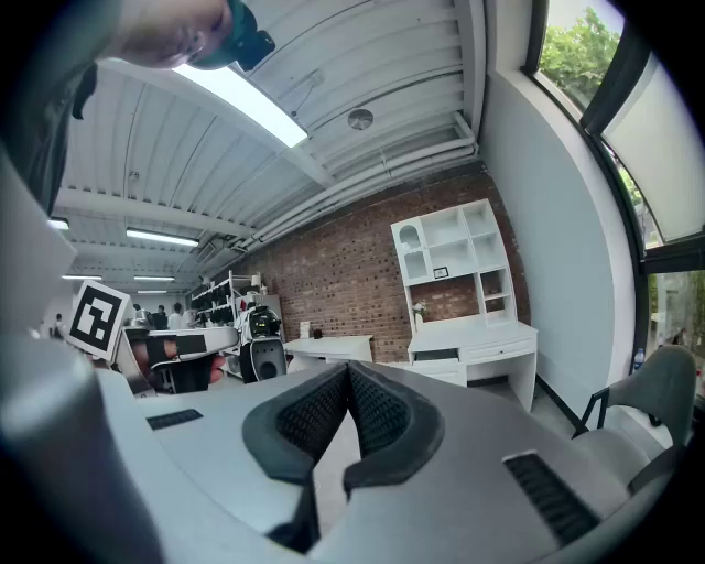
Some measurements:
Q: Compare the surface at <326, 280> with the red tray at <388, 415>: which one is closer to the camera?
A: Not in the image.
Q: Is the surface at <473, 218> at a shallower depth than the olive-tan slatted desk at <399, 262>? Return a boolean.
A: Not in the image.
